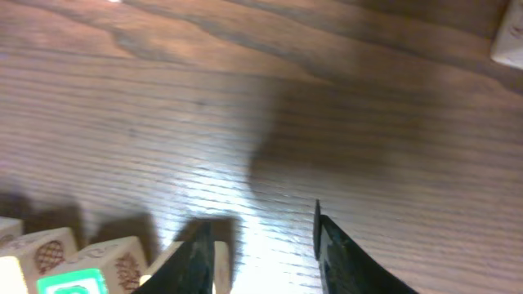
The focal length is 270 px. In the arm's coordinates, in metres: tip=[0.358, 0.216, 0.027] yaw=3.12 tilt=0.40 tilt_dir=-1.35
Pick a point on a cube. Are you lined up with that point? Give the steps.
Cube: pixel (222, 273)
Spot straight below the gripper: (265, 214)
Gap right in the image: about -0.020 m
Gap up in the image: about -0.028 m
Image right, in the arm's axes = (cos(yaw), sin(yaw)) = (cos(3.12), sin(3.12)) = (-1.000, 0.022)
Image up, in the arm's axes = (-sin(yaw), cos(yaw)) = (-0.022, -1.000)
Move = gap right * image right + gap up * image up = -0.020 * (-1.000, 0.022) + (-0.028) * (-0.022, -1.000) = (0.021, 0.028) m
Goal = tip + move = (0.358, 0.216) + (0.021, 0.028) = (0.379, 0.244) m
Distance to move = sqrt(0.021^2 + 0.028^2) = 0.035 m
Lined up (within 0.02 m)? 0.035 >= 0.02, so no
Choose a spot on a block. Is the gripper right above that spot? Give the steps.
Block: pixel (104, 269)
Spot straight below the gripper: (265, 214)
Gap right in the image: about -0.067 m
Gap up in the image: about -0.018 m
Image right, in the arm's axes = (cos(yaw), sin(yaw)) = (cos(3.12), sin(3.12)) = (-1.000, 0.022)
Image up, in the arm's axes = (-sin(yaw), cos(yaw)) = (-0.022, -1.000)
Move = gap right * image right + gap up * image up = -0.067 * (-1.000, 0.022) + (-0.018) * (-0.022, -1.000) = (0.067, 0.017) m
Goal = tip + move = (0.358, 0.216) + (0.067, 0.017) = (0.425, 0.233) m
Distance to move = sqrt(0.067^2 + 0.017^2) = 0.069 m
Lined up (within 0.02 m)? 0.069 >= 0.02, so no
